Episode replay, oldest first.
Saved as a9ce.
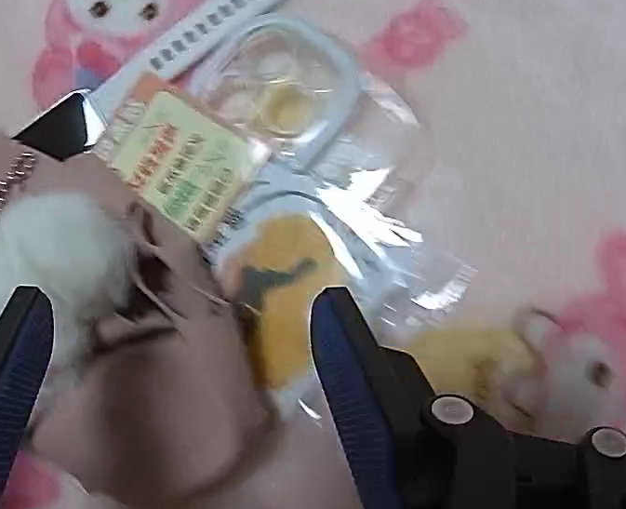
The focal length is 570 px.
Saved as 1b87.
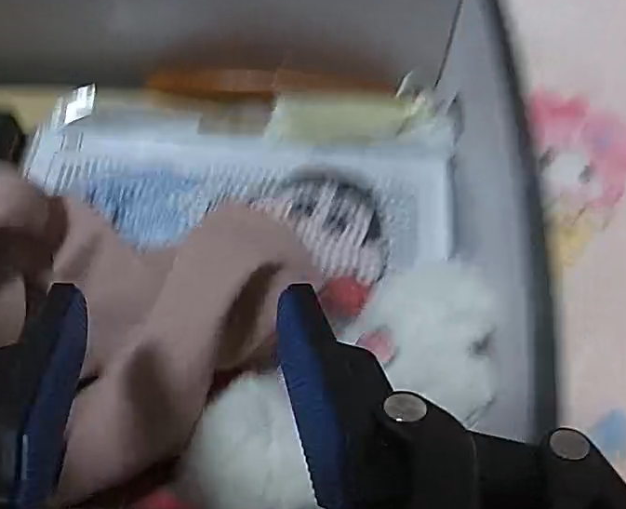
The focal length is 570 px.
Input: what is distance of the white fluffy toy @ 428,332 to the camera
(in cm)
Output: 16.0
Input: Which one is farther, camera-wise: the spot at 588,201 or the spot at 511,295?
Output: spot at 588,201
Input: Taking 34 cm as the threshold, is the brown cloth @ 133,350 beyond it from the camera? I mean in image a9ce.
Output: No.
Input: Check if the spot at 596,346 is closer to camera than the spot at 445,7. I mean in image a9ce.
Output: Yes.
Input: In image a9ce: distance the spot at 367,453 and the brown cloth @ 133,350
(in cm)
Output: 7.6
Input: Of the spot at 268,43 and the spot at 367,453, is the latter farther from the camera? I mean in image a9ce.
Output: No.
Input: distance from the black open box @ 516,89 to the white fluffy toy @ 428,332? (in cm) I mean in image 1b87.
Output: 7.4
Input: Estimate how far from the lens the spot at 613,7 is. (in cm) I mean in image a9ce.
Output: 16.8
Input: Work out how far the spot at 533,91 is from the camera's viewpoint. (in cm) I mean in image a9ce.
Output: 16.5
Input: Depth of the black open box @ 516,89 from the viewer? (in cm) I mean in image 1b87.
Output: 16.0
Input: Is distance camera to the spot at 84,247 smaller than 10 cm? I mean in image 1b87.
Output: No.
